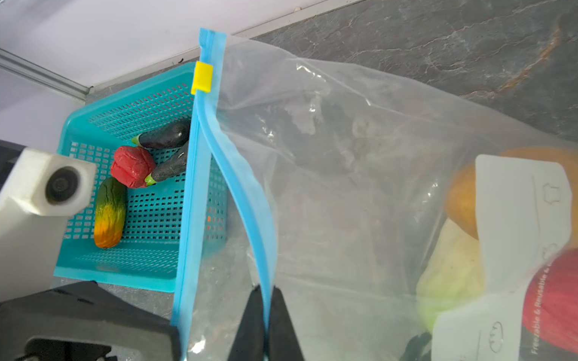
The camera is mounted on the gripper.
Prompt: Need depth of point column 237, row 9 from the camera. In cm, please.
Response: approx. 40.4 centimeters

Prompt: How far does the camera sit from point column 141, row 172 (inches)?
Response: approx. 16.8 inches

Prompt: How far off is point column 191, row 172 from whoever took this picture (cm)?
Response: approx. 12.3 centimeters

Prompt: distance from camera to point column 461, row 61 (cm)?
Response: approx. 29.1 centimeters

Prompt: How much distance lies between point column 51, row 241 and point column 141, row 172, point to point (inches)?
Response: approx. 12.3 inches

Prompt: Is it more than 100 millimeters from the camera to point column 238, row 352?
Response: nope

